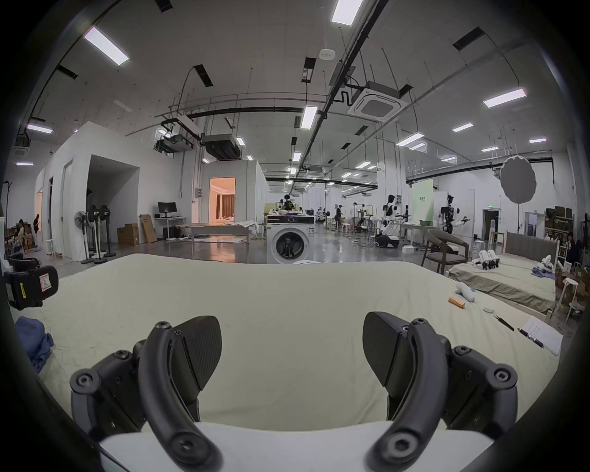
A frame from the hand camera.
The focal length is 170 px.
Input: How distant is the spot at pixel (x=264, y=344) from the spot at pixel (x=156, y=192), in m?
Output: 6.57
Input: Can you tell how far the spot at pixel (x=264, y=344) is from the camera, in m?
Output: 0.34
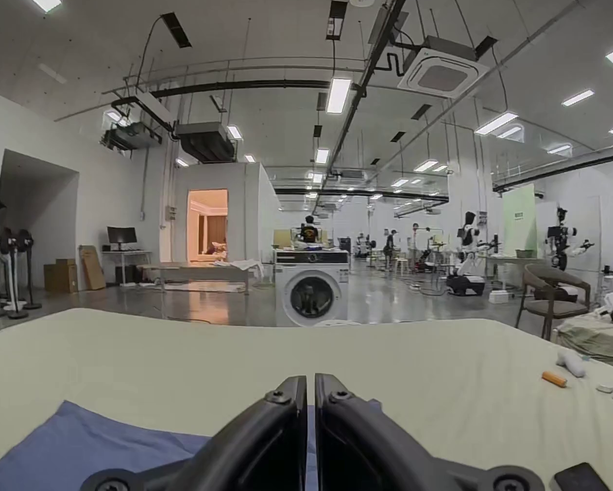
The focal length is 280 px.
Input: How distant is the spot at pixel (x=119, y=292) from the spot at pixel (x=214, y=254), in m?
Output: 3.41
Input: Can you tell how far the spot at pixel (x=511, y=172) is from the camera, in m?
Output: 9.08
